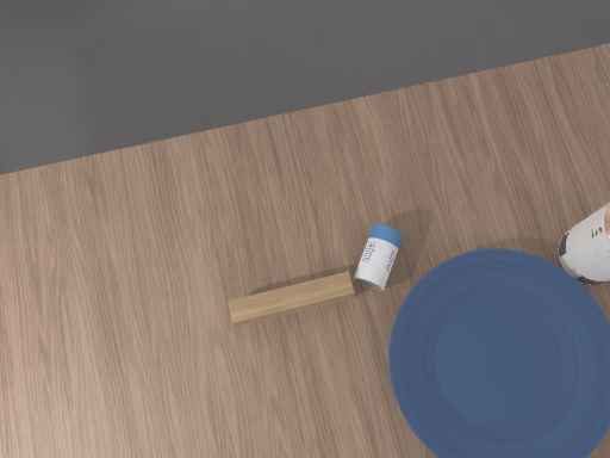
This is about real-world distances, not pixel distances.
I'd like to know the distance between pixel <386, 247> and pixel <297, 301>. 107 mm
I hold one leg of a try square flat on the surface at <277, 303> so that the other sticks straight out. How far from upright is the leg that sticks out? 1°
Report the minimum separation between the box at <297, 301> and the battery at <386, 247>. 5 mm
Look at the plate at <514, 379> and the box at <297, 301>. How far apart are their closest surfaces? 47 mm
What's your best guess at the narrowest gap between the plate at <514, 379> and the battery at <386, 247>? 24 mm
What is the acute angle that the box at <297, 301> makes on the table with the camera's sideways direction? 14°
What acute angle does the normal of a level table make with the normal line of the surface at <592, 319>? 25°
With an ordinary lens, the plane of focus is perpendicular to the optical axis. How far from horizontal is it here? 15°
